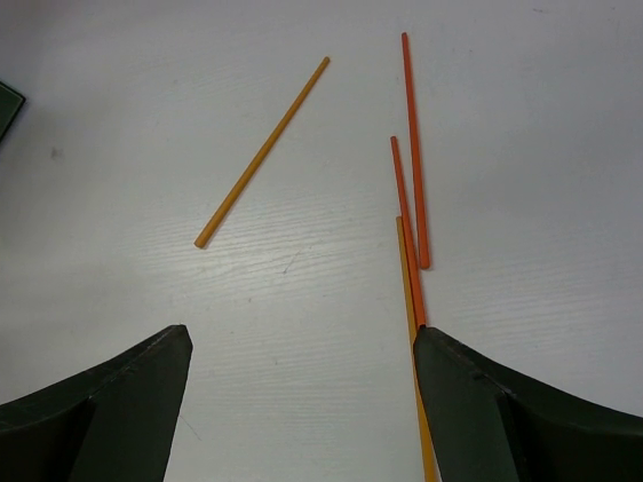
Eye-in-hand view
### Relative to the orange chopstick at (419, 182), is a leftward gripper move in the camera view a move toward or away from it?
away from

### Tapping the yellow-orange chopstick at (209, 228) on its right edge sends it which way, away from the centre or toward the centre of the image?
away from the centre

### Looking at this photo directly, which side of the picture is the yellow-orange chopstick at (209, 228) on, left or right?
left

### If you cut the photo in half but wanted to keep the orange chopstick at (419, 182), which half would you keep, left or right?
right

